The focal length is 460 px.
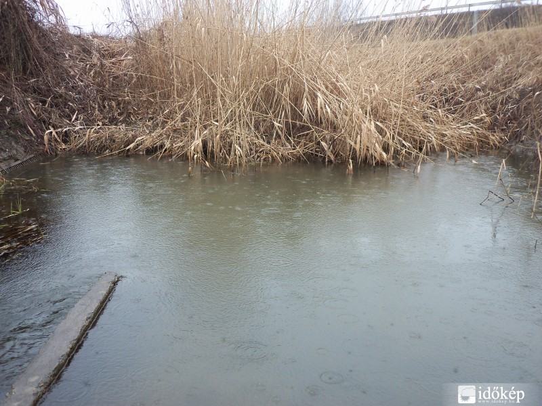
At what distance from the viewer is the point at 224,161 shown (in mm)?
3652

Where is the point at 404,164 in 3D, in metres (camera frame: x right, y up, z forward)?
(1.07, 0.31, 3.69)

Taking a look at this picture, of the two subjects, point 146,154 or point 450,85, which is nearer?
point 146,154

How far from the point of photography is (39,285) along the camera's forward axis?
1562 mm

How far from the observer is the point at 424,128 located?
13.3 ft

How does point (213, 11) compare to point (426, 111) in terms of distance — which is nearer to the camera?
point (213, 11)

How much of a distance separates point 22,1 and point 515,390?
4.63 meters

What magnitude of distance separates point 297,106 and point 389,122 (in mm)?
742

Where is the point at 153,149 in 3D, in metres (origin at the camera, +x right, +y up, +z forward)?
(-1.05, 0.48, 4.14)

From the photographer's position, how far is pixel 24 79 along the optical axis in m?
4.36

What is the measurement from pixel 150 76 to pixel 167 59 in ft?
0.94

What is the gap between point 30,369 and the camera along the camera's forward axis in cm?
111

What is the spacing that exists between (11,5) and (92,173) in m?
1.85

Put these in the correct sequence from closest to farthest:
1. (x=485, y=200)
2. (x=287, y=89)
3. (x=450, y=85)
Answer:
(x=485, y=200), (x=287, y=89), (x=450, y=85)

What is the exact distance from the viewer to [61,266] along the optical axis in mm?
1708

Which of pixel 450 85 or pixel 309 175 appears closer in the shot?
pixel 309 175

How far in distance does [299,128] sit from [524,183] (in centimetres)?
173

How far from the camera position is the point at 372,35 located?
407 centimetres

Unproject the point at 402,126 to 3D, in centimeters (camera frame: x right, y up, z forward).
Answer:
(109, 63, 384)

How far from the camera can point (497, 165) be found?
3.69m

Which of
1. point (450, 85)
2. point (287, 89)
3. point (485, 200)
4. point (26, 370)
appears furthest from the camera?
point (450, 85)

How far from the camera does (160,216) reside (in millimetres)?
2289

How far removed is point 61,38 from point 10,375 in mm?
4943
